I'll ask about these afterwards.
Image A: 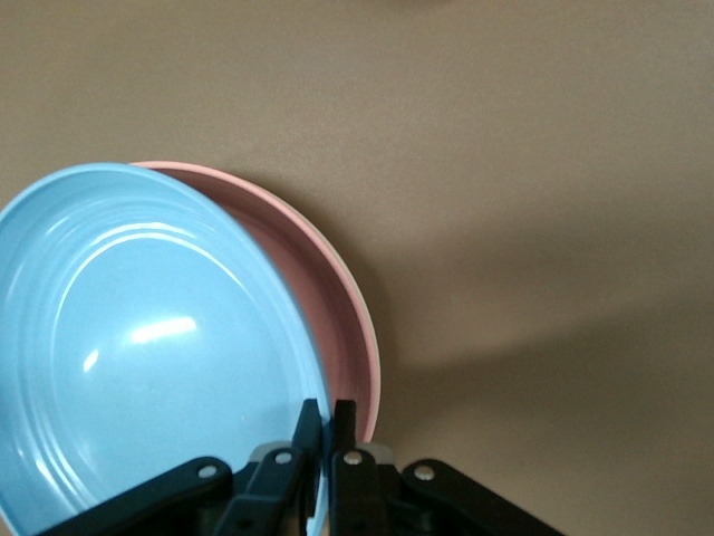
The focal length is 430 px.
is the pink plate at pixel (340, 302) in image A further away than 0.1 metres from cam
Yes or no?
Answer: Yes.
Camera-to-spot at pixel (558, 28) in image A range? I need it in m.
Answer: About 0.191 metres.
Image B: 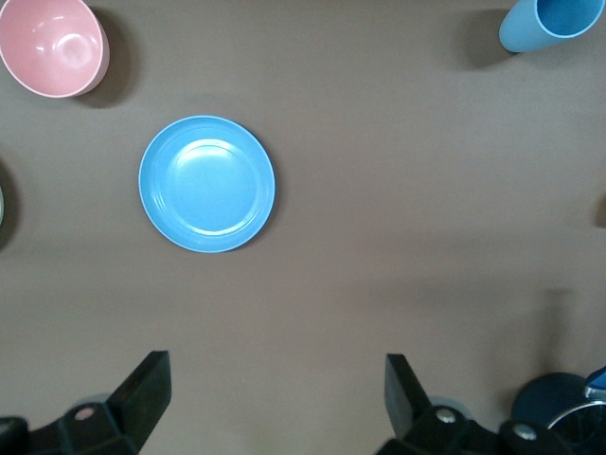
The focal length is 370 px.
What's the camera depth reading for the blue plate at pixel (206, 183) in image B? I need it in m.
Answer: About 0.550 metres.
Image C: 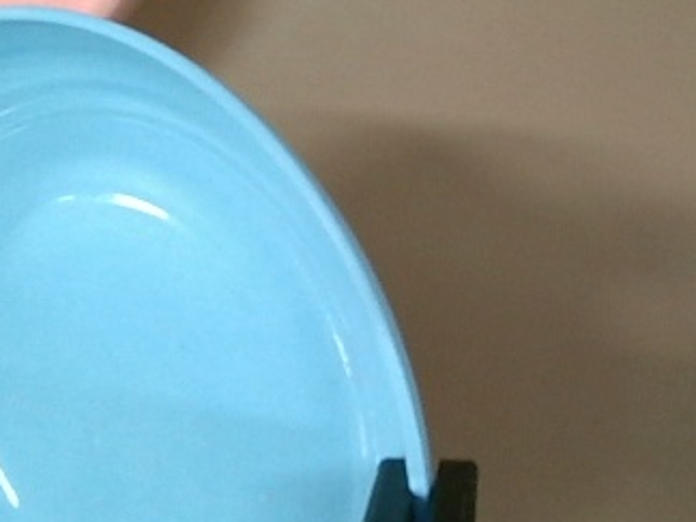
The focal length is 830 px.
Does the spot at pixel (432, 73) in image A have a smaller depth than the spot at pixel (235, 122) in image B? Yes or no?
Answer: Yes.
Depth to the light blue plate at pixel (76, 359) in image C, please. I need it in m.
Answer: About 0.188 metres.
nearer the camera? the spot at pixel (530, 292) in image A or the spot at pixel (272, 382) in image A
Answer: The spot at pixel (272, 382) in image A.
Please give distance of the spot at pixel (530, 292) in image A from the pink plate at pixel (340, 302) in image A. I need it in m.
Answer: About 0.091 metres.
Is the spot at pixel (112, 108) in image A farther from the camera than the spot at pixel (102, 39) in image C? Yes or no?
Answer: Yes.
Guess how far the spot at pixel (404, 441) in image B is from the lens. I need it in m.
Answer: About 0.090 metres.
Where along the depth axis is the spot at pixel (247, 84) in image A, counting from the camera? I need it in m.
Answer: About 0.218 metres.
